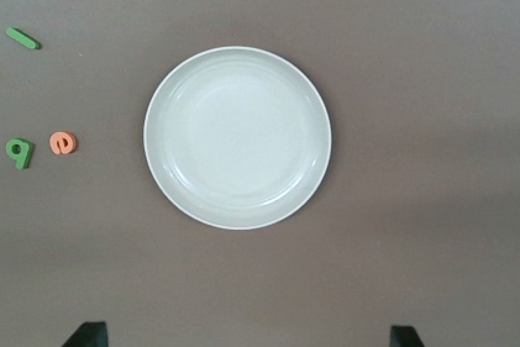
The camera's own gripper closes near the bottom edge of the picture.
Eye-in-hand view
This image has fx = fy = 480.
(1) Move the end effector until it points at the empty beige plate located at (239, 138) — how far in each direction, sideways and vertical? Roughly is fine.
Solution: 36 mm to the left / 43 mm up
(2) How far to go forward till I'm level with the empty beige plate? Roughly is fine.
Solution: 369 mm
